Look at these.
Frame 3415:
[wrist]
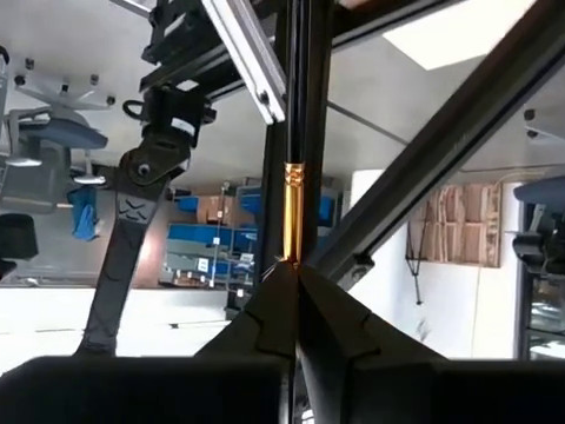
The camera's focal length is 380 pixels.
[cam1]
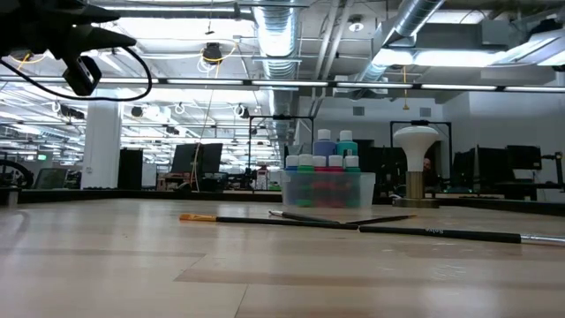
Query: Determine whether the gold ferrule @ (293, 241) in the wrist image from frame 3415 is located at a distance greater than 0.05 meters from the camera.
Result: Yes
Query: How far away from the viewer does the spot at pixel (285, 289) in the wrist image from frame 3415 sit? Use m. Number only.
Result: 0.09
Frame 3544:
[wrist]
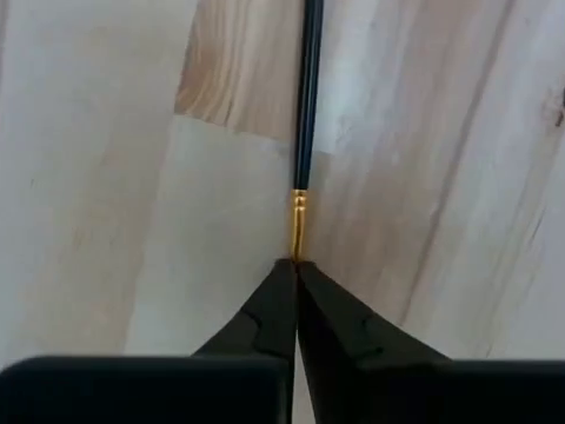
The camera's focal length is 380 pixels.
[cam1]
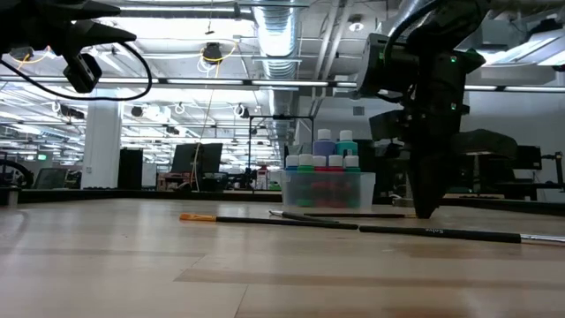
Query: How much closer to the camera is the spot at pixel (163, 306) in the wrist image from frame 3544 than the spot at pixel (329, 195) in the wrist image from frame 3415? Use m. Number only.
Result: 4.74
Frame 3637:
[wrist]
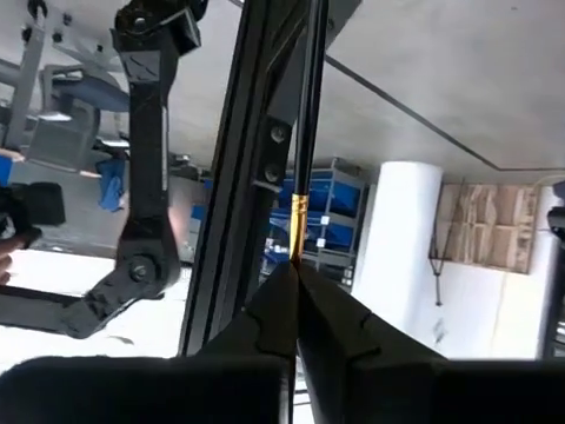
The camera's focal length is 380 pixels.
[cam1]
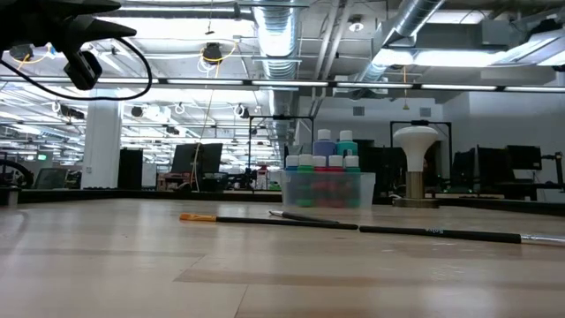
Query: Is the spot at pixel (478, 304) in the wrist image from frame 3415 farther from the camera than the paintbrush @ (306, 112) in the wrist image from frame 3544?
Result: Yes
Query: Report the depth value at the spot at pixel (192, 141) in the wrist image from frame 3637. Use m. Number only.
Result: 4.82
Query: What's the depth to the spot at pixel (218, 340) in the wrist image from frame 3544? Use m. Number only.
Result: 0.06
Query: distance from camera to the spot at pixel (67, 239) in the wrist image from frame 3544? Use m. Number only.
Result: 0.08
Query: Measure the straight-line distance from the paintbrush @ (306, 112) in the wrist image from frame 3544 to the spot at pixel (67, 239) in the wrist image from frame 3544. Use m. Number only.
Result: 0.06
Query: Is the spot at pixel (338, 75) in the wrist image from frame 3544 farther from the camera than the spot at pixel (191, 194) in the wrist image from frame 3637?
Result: No
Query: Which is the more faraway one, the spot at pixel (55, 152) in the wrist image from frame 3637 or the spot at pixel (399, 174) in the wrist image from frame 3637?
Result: spot at pixel (399, 174) in the wrist image from frame 3637
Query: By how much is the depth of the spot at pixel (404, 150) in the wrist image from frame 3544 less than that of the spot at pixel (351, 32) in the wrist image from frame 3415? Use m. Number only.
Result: 0.22
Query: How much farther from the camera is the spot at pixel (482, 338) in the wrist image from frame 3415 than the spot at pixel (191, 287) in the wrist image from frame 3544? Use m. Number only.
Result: 3.54
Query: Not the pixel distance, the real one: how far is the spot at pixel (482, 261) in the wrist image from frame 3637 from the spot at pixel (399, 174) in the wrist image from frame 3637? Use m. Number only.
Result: 1.23
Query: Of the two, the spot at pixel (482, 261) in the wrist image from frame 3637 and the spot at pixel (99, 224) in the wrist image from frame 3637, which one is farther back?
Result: spot at pixel (99, 224) in the wrist image from frame 3637
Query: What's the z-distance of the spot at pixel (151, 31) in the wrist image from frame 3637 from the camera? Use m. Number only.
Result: 0.39
